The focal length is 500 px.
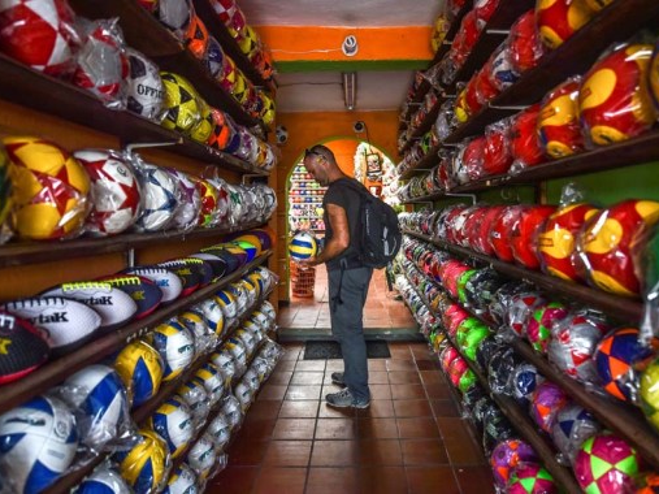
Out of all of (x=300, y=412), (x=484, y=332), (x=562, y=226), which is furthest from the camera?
(x=300, y=412)

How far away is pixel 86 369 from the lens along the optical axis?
1.67m

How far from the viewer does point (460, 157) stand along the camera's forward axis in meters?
3.29

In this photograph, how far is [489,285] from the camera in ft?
9.52

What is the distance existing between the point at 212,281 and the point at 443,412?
2.11 m

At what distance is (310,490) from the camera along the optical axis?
9.29ft

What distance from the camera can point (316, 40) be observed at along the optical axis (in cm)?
522

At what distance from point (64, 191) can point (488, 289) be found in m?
2.23

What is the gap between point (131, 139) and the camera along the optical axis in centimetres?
257

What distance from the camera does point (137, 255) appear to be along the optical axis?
2.80 m

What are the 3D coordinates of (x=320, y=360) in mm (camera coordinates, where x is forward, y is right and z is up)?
(5247, -93, -1193)

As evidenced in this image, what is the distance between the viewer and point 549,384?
2.19 meters

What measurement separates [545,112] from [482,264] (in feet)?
5.91

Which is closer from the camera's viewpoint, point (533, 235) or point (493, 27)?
point (533, 235)

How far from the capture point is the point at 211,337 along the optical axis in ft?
8.97

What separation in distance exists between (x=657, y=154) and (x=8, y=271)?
2213 mm

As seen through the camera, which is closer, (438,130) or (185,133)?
(185,133)

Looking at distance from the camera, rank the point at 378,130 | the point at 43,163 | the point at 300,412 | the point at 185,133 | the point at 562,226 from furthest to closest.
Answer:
the point at 378,130 → the point at 300,412 → the point at 185,133 → the point at 562,226 → the point at 43,163

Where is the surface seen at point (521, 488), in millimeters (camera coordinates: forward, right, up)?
(2151, 838, -1050)

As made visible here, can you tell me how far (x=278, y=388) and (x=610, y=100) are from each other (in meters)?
3.68

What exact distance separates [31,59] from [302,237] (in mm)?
2817

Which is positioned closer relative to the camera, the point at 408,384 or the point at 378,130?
the point at 408,384

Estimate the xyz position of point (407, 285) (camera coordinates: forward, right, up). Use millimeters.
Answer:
(6589, 1035, -508)
